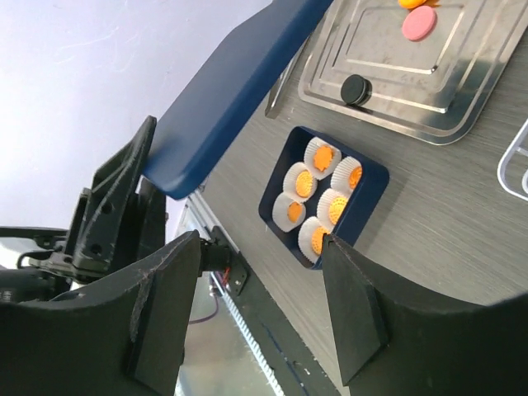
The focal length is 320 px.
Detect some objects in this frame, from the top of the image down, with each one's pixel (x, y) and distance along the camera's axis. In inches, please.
pink round disc: [421, 21], 17.3 in
silver metal tray: [434, 89], 16.6 in
white paper cup: [314, 143], 22.0 in
orange round disc: [355, 175], 19.3 in
white paper cup: [341, 176], 20.1 in
white paper cup: [289, 180], 23.6 in
orange round disc: [304, 181], 22.7 in
dark blue box: [372, 184], 17.5 in
white paper cup: [327, 197], 20.5 in
orange round disc: [338, 205], 20.1 in
white paper cup: [280, 217], 24.2 in
white paper cup: [307, 230], 21.7 in

